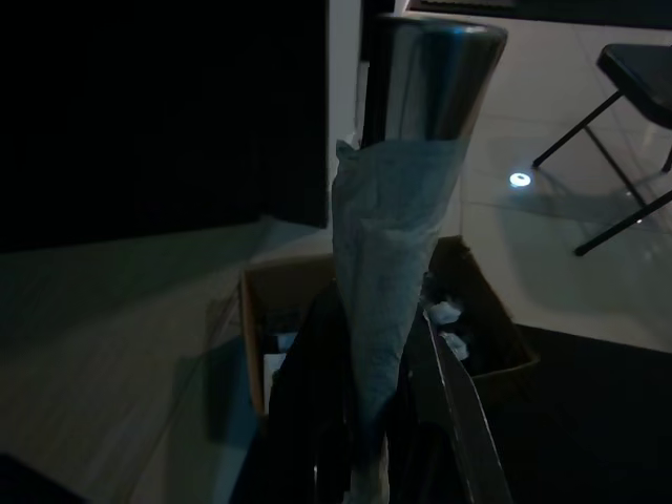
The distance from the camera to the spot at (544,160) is 134 centimetres.
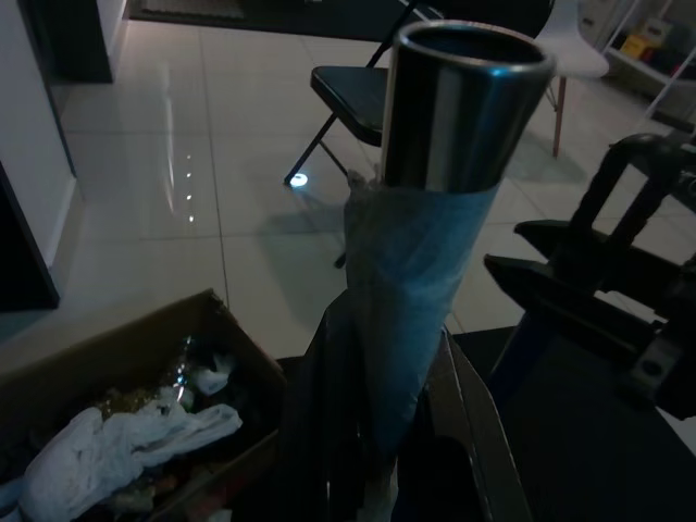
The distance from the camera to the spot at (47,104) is 98 centimetres.
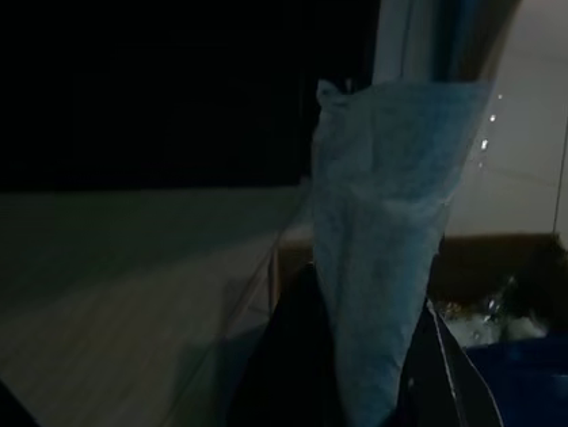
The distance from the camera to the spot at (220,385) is 89 centimetres.
